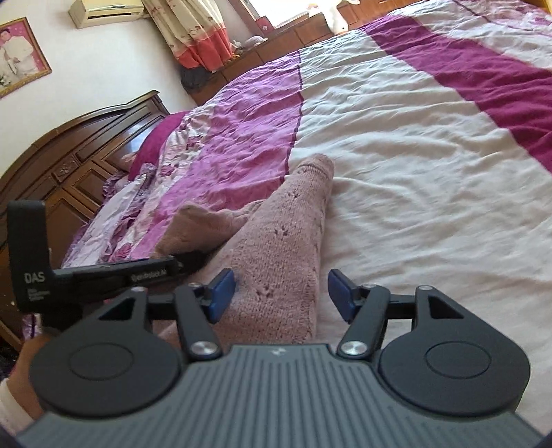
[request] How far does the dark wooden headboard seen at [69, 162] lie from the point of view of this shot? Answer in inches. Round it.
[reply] 41 in.
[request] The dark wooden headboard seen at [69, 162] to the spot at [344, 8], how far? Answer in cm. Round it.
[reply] 221 cm.
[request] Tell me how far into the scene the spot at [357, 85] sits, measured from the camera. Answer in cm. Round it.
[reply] 51 cm.
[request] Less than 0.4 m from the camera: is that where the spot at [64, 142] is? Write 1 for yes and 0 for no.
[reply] 0
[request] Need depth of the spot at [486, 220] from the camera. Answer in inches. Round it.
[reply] 6 in.
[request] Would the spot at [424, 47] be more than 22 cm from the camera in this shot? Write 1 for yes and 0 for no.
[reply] 1
